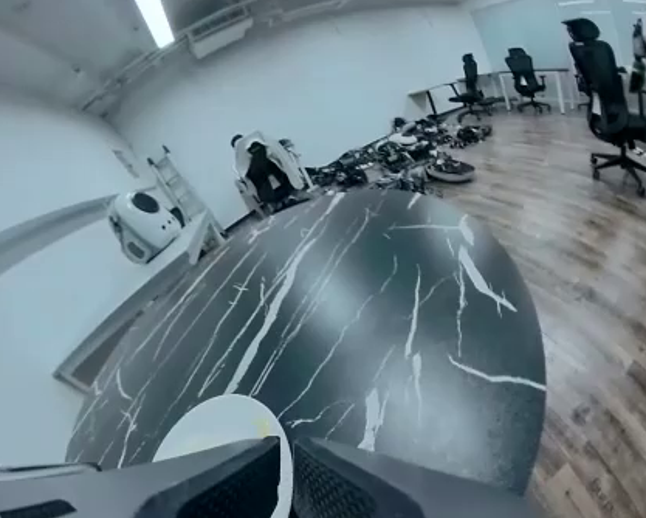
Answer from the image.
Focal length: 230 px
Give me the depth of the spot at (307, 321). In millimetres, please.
230 mm.

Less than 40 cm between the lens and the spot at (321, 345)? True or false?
True

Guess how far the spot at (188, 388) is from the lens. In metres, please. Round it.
That's 0.21 m.

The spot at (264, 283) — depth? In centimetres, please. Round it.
Estimated at 34 cm.

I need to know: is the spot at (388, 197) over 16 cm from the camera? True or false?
True

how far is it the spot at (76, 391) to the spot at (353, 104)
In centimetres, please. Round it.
Roughly 540 cm in a straight line.

